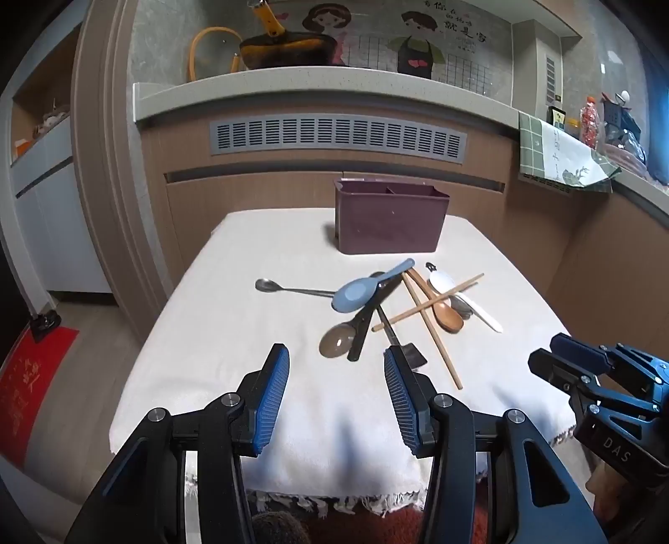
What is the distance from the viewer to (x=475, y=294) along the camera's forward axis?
34.6cm

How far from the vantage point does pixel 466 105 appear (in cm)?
42.0

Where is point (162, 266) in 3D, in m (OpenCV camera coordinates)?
(-0.494, -0.048, 0.614)

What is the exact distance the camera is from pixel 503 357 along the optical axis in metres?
0.249

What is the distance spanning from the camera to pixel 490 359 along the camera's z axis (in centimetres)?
24.8

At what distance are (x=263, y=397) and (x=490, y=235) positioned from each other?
757 millimetres

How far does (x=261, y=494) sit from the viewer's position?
143 mm

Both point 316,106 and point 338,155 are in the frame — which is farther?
point 338,155

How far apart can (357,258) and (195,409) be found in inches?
12.50

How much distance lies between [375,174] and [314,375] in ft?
1.561

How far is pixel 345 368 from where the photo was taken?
244mm

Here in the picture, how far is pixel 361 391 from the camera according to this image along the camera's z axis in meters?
0.223

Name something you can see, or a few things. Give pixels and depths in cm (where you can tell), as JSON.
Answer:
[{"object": "red mat", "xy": [25, 385]}, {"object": "white cloth-covered table", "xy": [234, 335], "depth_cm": 27.1}, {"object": "green checked cloth", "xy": [556, 155]}, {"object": "maroon two-compartment holder", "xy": [391, 220], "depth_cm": 39.0}, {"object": "white spoon", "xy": [464, 299], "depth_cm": 32.6}, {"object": "grey vent", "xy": [339, 136], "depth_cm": 49.2}]

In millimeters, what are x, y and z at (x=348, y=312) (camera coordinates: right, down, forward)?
(15, 35, 309)

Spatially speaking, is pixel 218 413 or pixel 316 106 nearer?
pixel 218 413

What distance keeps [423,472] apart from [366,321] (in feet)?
0.585

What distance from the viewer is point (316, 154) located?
0.512 meters

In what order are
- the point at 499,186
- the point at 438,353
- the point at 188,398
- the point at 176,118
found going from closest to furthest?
the point at 188,398, the point at 438,353, the point at 176,118, the point at 499,186
